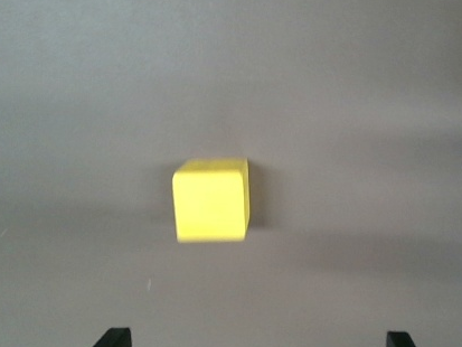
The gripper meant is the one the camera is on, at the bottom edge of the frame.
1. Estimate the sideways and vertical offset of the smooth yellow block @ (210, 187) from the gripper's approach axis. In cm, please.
Left 4.4 cm, then up 4.1 cm
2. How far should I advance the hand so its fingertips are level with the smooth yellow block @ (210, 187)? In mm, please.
146 mm
